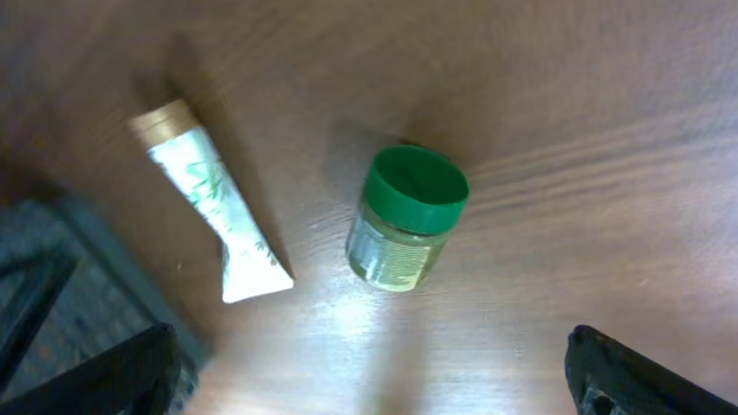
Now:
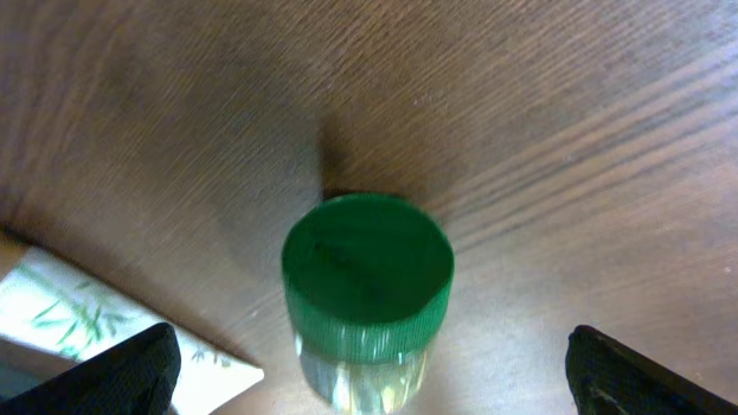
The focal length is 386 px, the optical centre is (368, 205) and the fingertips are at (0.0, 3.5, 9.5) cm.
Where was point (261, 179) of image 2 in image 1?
[372, 123]
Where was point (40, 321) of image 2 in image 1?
[191, 168]
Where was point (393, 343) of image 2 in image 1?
[432, 218]
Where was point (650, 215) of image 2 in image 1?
[600, 222]
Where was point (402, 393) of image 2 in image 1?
[414, 276]
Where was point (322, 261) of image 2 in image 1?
[395, 168]
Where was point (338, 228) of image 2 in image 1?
[409, 158]
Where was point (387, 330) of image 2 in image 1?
[431, 207]
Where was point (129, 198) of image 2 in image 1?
[283, 111]
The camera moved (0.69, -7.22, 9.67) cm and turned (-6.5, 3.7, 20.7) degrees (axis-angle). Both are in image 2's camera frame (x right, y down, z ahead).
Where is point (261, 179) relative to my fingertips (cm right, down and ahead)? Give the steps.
Match in image 1: (372, 123)
Lens distortion: small
With the camera's turn undone = (372, 123) rotated by (6.5, -3.7, -20.7) degrees = (309, 85)
Disparity in y = 85 - 179 = -94 px
Pixels from centre = 85 - 205 = -120 px
Depth = (focal length × move down - pixels from centre × move ahead) / disparity = (386 × (-7.22) - (-120) × 9.67) / (-94) = (-2786.92 - (-1160.4)) / (-94) = -1626.52 / (-94) = 17.3 cm
Right of the camera = (x - centre x) × depth / focal length = (261 - 368) × 17.3 / 386 = -4.8 cm
Down from the camera = (y - centre y) × depth / focal length = (179 - 205) × 17.3 / 386 = -1.2 cm
Offset = (right, down, depth) - fingertips = (-4.8, -1.2, 17.3) - (0.0, 3.5, 9.5) = (-4.8, -4.7, 7.8) cm
Between the fingers? no
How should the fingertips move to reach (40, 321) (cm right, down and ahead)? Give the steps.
Match in image 1: (191, 168)
Lens distortion: small
With the camera's turn undone = (191, 168) rotated by (6.5, -3.7, -20.7) degrees = (149, 195)
Disparity in y = 195 - 321 = -126 px
Pixels from centre = 195 - 205 = -10 px
Depth = (focal length × move down - pixels from centre × move ahead) / disparity = (386 × (-7.22) - (-10) × 9.67) / (-126) = (-2786.92 - (-96.7)) / (-126) = -2690.22 / (-126) = 21.4 cm
Right of the camera ≈ -18.4 cm
Down from the camera ≈ 6.5 cm
Offset = (right, down, depth) - fingertips = (-18.4, 6.5, 21.4) - (0.0, 3.5, 9.5) = (-18.4, 3.0, 11.9) cm
Between the fingers? no
